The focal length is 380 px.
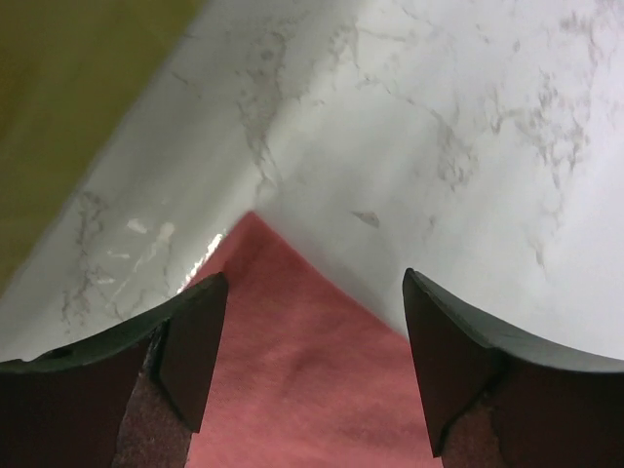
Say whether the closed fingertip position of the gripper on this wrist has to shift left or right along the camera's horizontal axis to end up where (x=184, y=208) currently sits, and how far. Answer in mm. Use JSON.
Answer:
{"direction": "left", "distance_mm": 52}

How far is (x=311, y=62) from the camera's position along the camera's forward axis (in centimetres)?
15.5

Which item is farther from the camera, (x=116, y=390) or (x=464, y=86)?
(x=464, y=86)

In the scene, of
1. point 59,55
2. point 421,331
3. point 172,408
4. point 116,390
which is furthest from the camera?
point 59,55

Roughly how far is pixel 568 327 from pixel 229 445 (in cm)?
15.4

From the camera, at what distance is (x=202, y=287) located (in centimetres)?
12.3

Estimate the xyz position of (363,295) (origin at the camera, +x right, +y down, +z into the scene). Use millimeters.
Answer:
(19, 25, 160)

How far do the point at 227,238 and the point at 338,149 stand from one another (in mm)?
58

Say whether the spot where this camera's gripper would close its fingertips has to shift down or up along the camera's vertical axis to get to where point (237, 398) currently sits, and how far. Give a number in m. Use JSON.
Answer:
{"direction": "down", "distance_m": 0.049}

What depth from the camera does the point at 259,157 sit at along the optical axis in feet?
0.512

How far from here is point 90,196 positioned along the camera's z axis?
154mm

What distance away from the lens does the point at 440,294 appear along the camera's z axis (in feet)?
0.377

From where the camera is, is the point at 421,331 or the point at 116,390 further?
the point at 421,331

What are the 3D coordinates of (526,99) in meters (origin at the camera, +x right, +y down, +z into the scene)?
(0.088, -0.057, 0.159)

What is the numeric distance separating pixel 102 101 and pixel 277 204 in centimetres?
8.1

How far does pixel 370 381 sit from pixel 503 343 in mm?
92

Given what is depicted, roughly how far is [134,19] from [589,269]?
216 mm

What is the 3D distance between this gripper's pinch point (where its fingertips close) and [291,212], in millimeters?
31

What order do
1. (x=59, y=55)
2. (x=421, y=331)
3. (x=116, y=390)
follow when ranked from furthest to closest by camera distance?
(x=59, y=55) → (x=421, y=331) → (x=116, y=390)

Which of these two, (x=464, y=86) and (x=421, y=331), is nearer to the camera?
(x=421, y=331)

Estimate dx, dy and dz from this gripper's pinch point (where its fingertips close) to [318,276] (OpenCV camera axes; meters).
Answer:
(0.002, -0.002, 0.008)

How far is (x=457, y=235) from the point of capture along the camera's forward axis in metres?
0.160

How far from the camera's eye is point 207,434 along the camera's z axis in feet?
0.522

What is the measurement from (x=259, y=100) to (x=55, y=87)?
0.270 feet

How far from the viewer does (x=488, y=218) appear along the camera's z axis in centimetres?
16.0

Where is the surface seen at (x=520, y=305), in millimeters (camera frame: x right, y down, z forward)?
(87, 30, 162)

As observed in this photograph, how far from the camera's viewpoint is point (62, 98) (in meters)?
0.152
